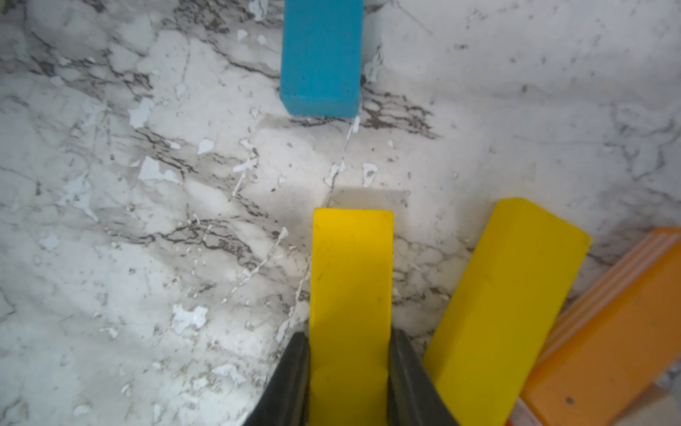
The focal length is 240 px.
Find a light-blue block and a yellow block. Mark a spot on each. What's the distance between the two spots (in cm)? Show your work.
Light-blue block: at (322, 24), depth ≈ 8.7 cm
Yellow block: at (530, 250), depth ≈ 8.7 cm
Gap in the image plane ≈ 10.9 cm
Depth gap = 8.7 − 8.7 = 0.0 cm
Total distance = √(gap in the image plane² + depth gap²) = √(10.9² + 0.0²) = 10.9 cm
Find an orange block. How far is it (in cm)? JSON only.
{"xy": [613, 342], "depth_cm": 8.8}
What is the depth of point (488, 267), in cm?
8.8
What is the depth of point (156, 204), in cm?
10.2
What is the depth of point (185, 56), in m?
0.103
